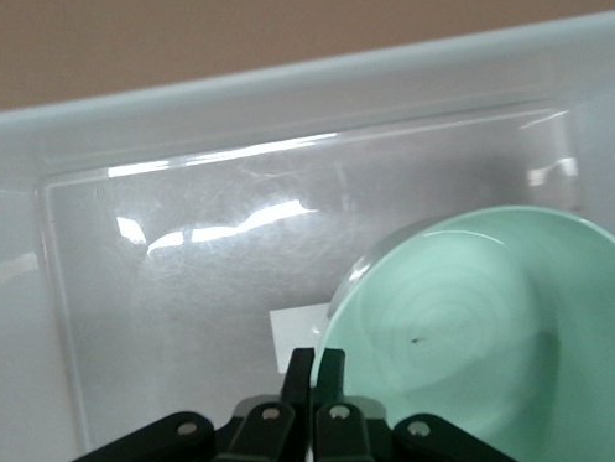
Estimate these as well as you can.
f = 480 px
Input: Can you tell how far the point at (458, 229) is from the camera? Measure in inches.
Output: Close to 7.2in.
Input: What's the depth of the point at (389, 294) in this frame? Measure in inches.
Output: Its depth is about 7.4in.
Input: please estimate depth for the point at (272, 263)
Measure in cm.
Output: Somewhere near 26.9cm.
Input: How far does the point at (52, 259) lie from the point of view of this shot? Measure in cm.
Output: Its depth is about 28.3cm.
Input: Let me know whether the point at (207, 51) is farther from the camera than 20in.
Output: no
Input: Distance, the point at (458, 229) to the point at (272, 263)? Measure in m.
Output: Around 0.118m.
